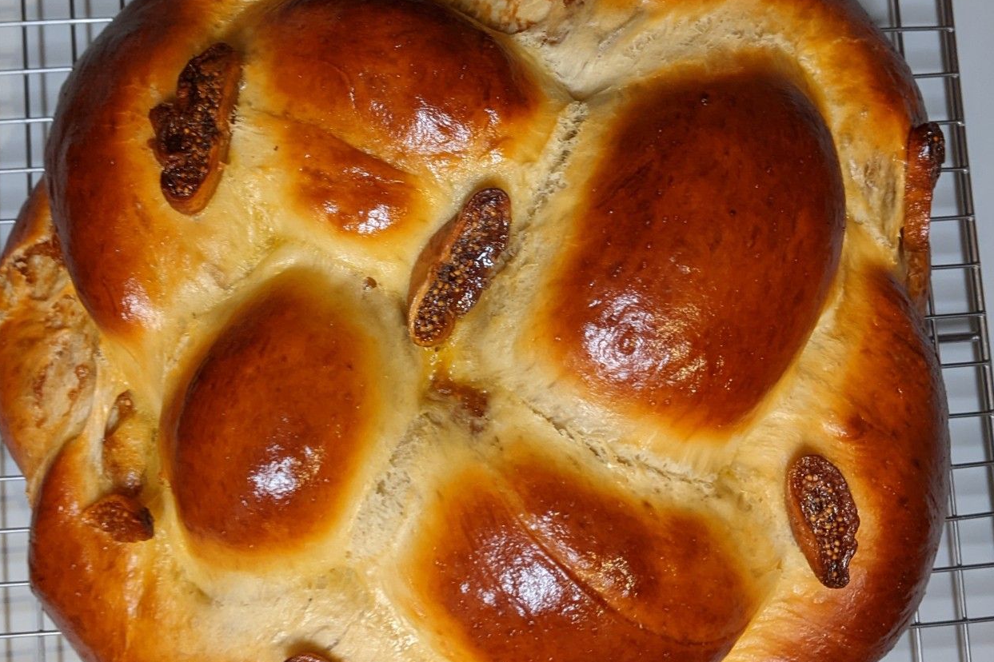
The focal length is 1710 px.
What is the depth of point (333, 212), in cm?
39.4
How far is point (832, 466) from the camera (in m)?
0.408
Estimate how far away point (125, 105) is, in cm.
42.1
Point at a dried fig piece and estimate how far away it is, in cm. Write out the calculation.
Pixel: (920, 202)
Endpoints: (913, 297), (926, 122)
Apparent size = sqrt((926 - 913)^2 + (297 - 122)^2) = 175 px
Actual size ≈ 4.5 cm
Distance from the camera = focal length * actual size / apparent size = 1710 * 4.5 / 175 = 44.0 cm
